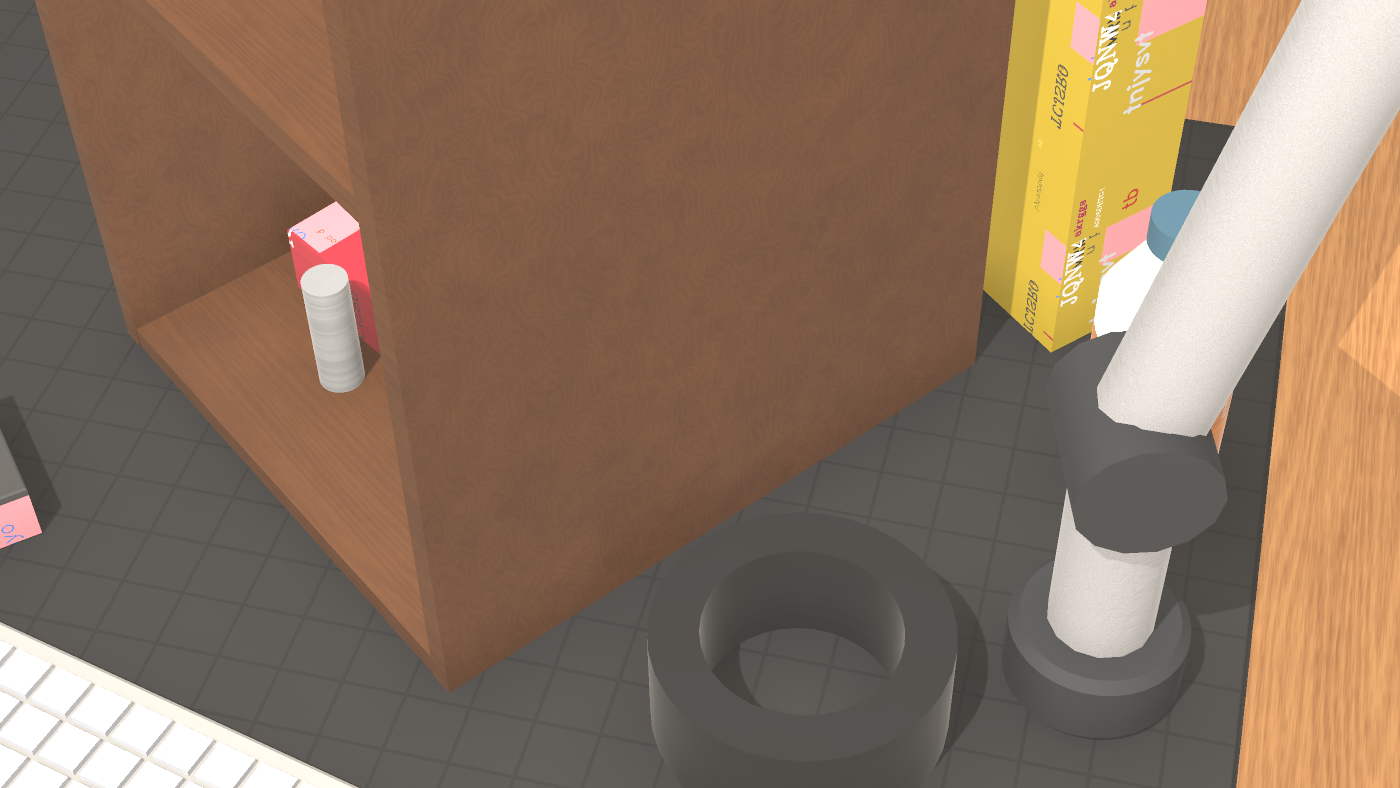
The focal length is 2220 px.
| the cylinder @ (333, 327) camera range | 37 in |
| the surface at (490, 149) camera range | 27 in |
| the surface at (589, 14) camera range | 27 in |
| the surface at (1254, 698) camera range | 66 in |
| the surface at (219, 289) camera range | 39 in |
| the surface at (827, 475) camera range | 37 in |
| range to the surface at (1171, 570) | 35 in |
